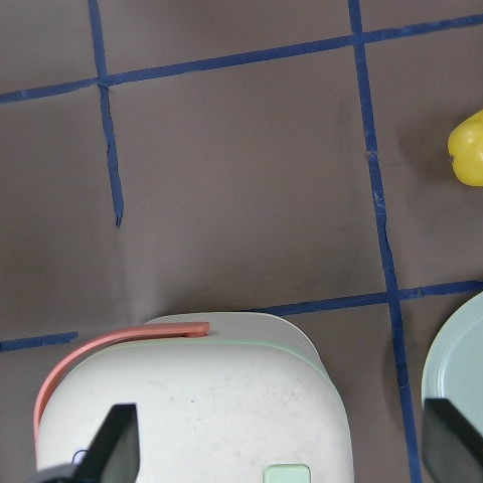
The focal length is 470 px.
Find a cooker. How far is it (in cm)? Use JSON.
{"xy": [209, 404], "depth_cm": 25.8}
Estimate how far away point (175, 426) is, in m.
0.258
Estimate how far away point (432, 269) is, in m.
0.426
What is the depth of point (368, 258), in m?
0.430
